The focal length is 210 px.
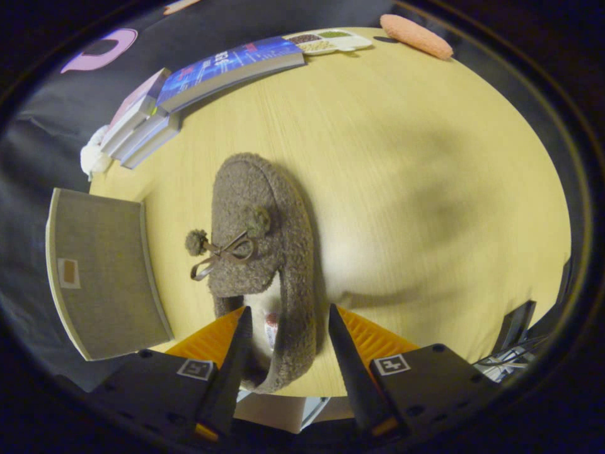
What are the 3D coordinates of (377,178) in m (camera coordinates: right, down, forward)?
(0.077, -0.057, 0.196)

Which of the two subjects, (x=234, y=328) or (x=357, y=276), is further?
(x=357, y=276)

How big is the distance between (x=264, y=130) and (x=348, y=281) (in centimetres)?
23.0

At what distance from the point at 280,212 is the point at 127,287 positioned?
26.2cm

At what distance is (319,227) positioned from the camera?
20.9cm

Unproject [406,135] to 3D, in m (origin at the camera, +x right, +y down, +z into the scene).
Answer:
(0.116, -0.117, 0.189)

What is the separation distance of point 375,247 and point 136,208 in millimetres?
372

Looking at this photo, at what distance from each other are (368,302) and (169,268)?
28.6 cm

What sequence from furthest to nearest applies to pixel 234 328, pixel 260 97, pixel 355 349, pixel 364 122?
pixel 260 97 > pixel 364 122 > pixel 234 328 > pixel 355 349

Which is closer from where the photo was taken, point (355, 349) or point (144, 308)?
point (355, 349)

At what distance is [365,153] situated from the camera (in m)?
0.20

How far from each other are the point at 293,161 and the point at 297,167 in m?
0.01

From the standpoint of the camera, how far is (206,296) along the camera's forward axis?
0.24 m

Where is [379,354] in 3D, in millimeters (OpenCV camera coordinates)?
(38, 70, 76)

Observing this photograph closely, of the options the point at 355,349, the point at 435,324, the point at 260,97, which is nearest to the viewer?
the point at 355,349

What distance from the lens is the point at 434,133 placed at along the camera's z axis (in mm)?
179

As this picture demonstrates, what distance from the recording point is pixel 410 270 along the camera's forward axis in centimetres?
17.7

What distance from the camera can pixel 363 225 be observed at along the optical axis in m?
0.20

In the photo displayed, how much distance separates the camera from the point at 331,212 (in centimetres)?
20.7

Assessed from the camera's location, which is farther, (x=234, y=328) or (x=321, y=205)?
(x=321, y=205)

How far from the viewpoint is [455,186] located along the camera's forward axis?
172 mm

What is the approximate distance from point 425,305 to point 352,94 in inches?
11.44

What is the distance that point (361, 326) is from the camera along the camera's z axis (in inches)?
4.31
